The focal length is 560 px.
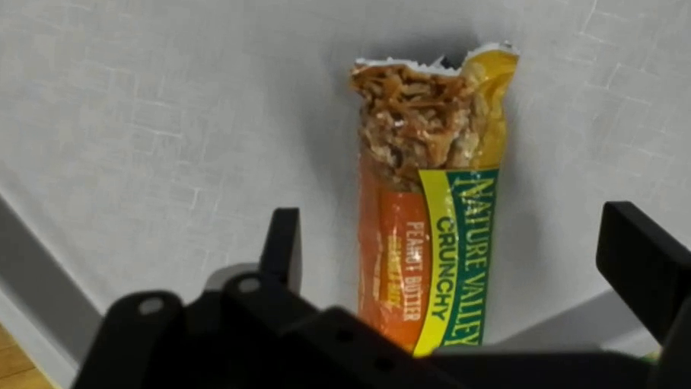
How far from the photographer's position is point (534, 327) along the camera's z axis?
0.215 metres

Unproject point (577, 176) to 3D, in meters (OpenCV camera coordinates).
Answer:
(0.081, -0.006, 0.192)

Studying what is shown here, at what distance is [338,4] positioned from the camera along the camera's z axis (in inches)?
6.59

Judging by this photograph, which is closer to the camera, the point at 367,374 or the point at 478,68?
the point at 367,374

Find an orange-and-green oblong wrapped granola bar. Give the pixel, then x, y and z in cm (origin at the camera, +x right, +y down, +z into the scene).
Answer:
(432, 215), at (2.6, 0.6, 16.6)

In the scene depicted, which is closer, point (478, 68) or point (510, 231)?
point (478, 68)

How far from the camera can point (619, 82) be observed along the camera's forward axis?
0.180 metres

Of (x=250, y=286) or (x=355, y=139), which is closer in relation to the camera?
(x=250, y=286)

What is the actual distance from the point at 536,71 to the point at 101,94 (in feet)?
0.459

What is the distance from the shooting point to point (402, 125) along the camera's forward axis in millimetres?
160

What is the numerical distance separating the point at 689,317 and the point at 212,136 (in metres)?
0.141

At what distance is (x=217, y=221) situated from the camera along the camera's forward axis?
195 mm

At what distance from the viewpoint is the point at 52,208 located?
19.1cm

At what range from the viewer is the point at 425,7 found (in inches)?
6.64

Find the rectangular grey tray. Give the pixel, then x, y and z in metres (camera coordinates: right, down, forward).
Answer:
(157, 72), at (-0.059, -0.039, 0.174)

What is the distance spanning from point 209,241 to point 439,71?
10.0cm

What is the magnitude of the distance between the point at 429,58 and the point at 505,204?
59mm

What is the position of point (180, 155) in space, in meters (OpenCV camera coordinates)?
(-0.055, -0.013, 0.185)

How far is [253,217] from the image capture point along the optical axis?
7.66 inches
